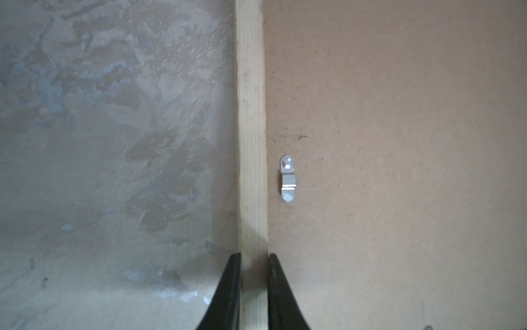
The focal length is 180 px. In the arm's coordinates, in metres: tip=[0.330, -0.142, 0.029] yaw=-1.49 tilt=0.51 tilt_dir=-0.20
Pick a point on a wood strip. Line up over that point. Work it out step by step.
Wood strip: pixel (253, 238)
Going straight down, the gripper lands at: (251, 265)
Offset right in the image: about 0.000 m
Offset up in the image: about 0.013 m
Image right, in the arm's axes = (cos(yaw), sin(yaw)) = (cos(-1.49), sin(-1.49)) = (0.081, -0.997)
Image up, in the arm's axes = (-sin(yaw), cos(yaw)) = (0.997, 0.081)
Move = offset right * image right + offset up * image up = 0.000 * (0.081, -0.997) + 0.013 * (0.997, 0.081) = (0.013, 0.001) m
Goal = tip + move = (0.330, -0.142) + (0.013, 0.001) = (0.343, -0.141) m
Distance to move = sqrt(0.013^2 + 0.001^2) = 0.013 m
Lined up before the move (within 0.02 m)? 0.013 < 0.02, so yes
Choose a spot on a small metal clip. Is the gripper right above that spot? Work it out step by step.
Small metal clip: pixel (286, 162)
Going straight down, the gripper lands at: (251, 265)
Offset right in the image: about 0.024 m
Offset up in the image: about 0.049 m
Image right, in the arm's axes = (cos(yaw), sin(yaw)) = (cos(-1.49), sin(-1.49)) = (0.081, -0.997)
Image up, in the arm's axes = (-sin(yaw), cos(yaw)) = (0.997, 0.081)
Move = offset right * image right + offset up * image up = 0.024 * (0.081, -0.997) + 0.049 * (0.997, 0.081) = (0.051, -0.020) m
Goal = tip + move = (0.330, -0.142) + (0.051, -0.020) = (0.381, -0.162) m
Distance to move = sqrt(0.051^2 + (-0.020)^2) = 0.055 m
Lined up (within 0.02 m)? 0.055 >= 0.02, so no
